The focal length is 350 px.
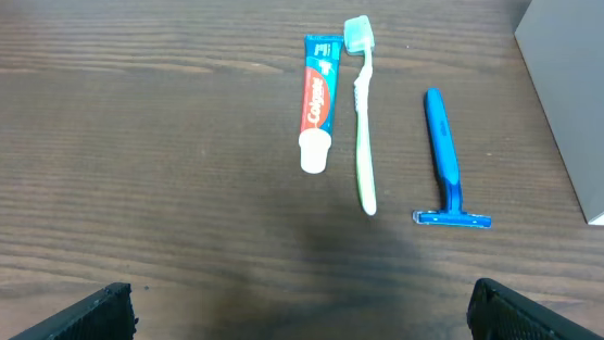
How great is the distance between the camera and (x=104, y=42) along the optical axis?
328 mm

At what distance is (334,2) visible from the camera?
355 millimetres

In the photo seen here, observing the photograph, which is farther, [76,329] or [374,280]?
[374,280]

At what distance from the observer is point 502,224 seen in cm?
21.5

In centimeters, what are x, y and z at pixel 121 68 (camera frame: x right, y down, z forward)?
(-15.9, -8.9, 30.6)

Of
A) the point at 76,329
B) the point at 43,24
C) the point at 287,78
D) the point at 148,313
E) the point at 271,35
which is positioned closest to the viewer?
the point at 76,329

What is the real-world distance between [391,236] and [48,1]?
0.426 metres

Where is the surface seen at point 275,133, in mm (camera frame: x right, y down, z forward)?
(-20, -27, 260)

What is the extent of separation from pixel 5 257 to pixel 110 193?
0.069m

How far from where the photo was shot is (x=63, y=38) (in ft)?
1.094

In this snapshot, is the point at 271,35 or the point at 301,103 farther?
the point at 271,35

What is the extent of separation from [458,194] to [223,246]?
14.5 centimetres

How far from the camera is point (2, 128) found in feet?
0.883

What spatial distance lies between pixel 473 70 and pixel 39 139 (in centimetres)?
34.8

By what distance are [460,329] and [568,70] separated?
9.13 inches

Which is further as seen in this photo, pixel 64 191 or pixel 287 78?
pixel 287 78

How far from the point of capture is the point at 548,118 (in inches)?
10.22

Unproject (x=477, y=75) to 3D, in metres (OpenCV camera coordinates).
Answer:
(0.143, -0.077, 0.290)

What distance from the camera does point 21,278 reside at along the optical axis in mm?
202

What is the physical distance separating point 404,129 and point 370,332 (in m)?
0.143

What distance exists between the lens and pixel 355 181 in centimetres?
23.5

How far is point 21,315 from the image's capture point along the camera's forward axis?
0.622 ft

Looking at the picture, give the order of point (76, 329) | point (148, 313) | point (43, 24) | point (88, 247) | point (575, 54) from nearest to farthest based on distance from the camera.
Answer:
point (76, 329) → point (148, 313) → point (88, 247) → point (575, 54) → point (43, 24)
